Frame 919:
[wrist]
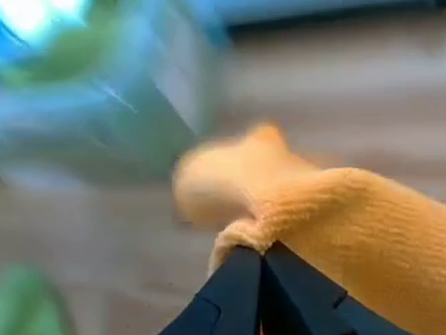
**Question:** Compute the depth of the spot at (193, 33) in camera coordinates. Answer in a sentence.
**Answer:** The spot at (193, 33) sits 0.312 m from the camera.

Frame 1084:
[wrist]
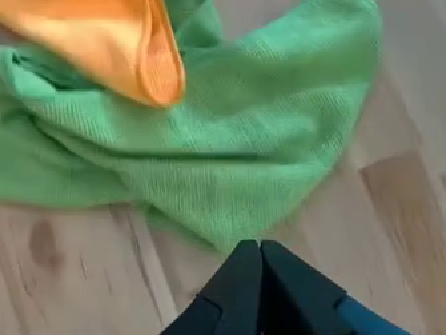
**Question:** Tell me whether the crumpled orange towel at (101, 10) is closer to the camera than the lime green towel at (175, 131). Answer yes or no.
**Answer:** No.

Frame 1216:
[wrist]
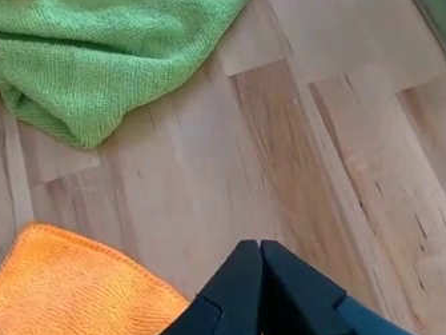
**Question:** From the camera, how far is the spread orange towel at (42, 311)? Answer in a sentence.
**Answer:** The picture puts the spread orange towel at (42, 311) at a depth of 0.207 m.

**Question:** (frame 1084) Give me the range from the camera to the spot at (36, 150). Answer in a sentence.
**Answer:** The camera depth at the spot at (36, 150) is 0.250 m.

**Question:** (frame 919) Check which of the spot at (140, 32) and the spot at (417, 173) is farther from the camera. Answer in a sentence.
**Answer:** Depth comparison of the spot at (140, 32) and the spot at (417, 173): the farther is the spot at (417, 173).

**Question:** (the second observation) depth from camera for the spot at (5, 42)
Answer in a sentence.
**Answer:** The depth of the spot at (5, 42) is 0.297 m.

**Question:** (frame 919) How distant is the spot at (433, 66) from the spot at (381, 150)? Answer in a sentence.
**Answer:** As the crow flies, the spot at (381, 150) to the spot at (433, 66) is 0.079 m.

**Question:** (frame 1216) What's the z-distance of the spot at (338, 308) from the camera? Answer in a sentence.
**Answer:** The z-distance from the camera to the spot at (338, 308) is 0.069 m.

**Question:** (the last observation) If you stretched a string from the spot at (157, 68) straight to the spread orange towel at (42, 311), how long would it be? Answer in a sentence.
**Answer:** In the real scene, the spot at (157, 68) and the spread orange towel at (42, 311) are separated by 0.142 m, point to point.

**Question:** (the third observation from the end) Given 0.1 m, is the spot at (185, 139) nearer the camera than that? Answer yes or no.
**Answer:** No.

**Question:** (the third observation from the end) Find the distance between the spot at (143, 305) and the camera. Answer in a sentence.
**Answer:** The distance between the lens and the spot at (143, 305) is 0.326 m.

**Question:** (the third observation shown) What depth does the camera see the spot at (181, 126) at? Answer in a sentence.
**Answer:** In camera coordinates, the spot at (181, 126) has a depth of 0.261 m.

